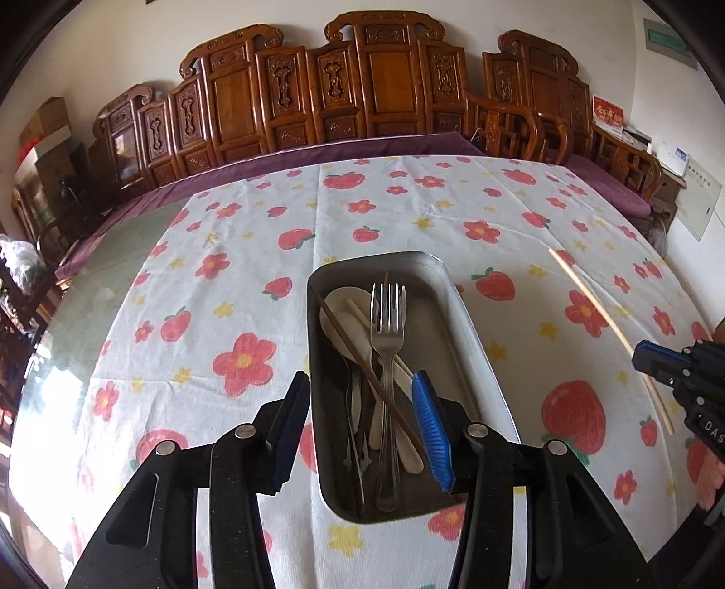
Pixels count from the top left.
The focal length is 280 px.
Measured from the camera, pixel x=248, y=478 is 6 cm away.
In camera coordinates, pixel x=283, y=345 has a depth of 26 cm.
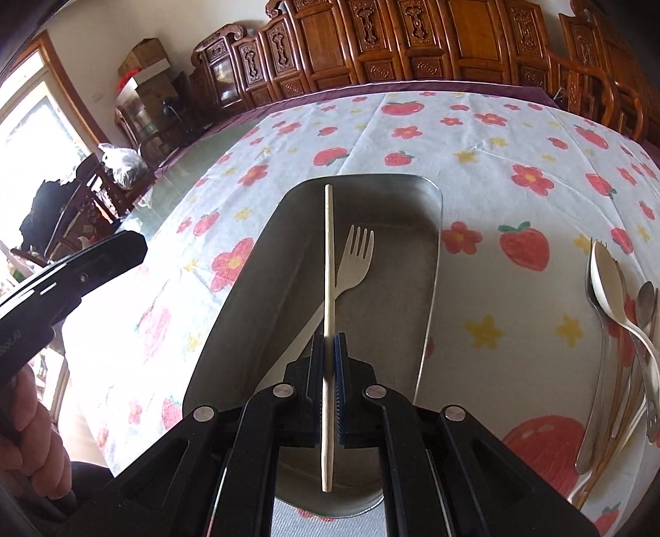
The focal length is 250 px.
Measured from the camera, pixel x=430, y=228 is 19 cm away.
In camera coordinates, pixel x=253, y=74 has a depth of 106 cm.
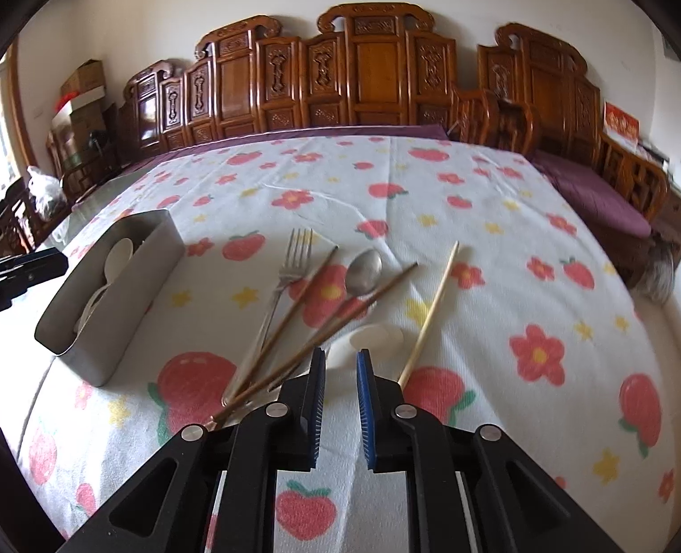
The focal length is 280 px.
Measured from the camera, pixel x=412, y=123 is 104 cm away.
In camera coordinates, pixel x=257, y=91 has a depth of 108 cm.
